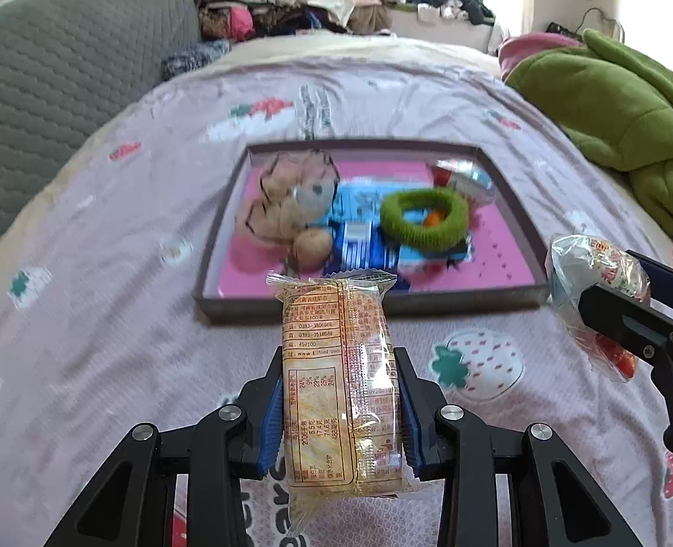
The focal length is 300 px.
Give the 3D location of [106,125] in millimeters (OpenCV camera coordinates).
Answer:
(-615, -395, 553)

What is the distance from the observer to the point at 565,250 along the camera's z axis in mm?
106

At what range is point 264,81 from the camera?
0.574 metres

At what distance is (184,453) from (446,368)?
17.4 centimetres

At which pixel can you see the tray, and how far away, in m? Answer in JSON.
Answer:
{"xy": [463, 301], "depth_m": 0.209}

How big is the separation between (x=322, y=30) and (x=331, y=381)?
200.3 centimetres

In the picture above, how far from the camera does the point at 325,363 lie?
9.7cm

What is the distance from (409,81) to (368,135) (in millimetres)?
294

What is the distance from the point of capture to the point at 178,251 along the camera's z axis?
263 mm

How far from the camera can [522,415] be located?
0.532ft

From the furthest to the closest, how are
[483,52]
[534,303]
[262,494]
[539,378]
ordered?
[483,52]
[534,303]
[539,378]
[262,494]

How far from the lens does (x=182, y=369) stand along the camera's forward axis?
0.190 meters

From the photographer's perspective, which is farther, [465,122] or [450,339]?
[465,122]

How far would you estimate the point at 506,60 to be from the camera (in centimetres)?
58.5

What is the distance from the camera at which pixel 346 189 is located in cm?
31.9

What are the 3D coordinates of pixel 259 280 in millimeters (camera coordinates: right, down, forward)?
(-64, 6, 246)

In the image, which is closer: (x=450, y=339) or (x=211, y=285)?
(x=450, y=339)

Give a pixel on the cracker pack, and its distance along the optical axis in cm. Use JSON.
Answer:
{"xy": [342, 382], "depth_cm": 9.3}

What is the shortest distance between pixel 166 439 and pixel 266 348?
141 millimetres
